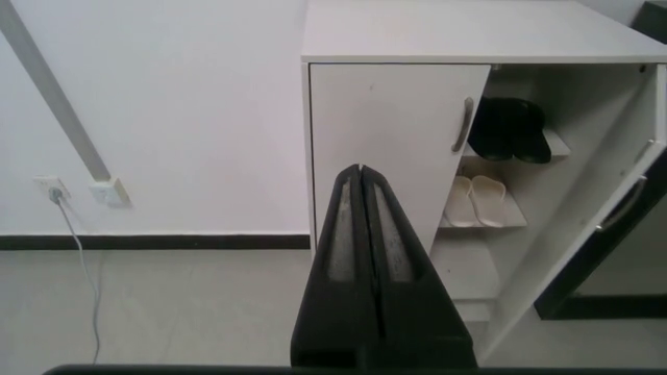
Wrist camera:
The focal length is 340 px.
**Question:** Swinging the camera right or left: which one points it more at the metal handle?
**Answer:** Right.

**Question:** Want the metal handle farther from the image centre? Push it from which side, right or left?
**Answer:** Left.

